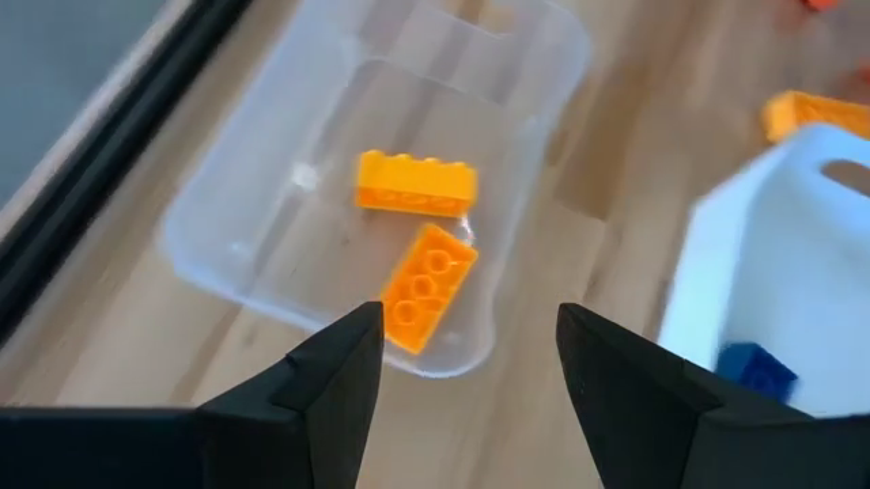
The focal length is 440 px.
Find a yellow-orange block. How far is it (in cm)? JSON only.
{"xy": [427, 188], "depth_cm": 24.3}
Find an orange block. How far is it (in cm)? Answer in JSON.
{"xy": [430, 273], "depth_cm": 23.8}
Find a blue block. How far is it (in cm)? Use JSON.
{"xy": [748, 366], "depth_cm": 24.8}
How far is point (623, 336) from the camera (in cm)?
8.7
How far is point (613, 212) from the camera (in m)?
0.292
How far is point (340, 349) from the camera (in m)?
0.077
